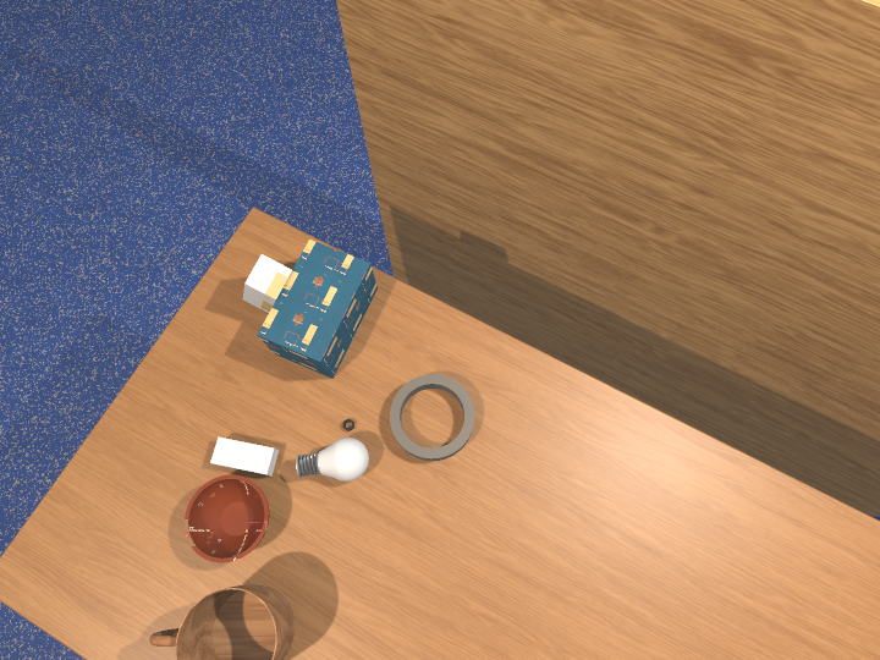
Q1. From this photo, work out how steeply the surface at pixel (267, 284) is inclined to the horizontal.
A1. 21°

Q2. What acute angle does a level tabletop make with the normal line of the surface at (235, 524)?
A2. 90°

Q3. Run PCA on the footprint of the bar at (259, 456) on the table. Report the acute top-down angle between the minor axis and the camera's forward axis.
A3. 11°

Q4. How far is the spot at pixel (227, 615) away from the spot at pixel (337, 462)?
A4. 202 mm

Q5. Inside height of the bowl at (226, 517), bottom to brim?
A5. 35 mm

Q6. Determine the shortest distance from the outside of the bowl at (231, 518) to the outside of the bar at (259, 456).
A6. 11 mm

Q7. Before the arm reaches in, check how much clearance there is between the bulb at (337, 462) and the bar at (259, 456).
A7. 30 mm

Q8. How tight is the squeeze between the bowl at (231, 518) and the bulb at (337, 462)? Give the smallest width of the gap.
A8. 41 mm

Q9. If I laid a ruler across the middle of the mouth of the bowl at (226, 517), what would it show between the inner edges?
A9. 83 mm

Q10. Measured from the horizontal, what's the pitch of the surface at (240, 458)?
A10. 0°

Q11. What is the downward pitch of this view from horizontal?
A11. 71°

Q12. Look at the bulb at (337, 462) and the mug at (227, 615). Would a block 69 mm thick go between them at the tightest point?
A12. Yes

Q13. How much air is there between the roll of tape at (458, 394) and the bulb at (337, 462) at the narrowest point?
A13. 35 mm

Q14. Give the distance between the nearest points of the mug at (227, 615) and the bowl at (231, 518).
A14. 26 mm

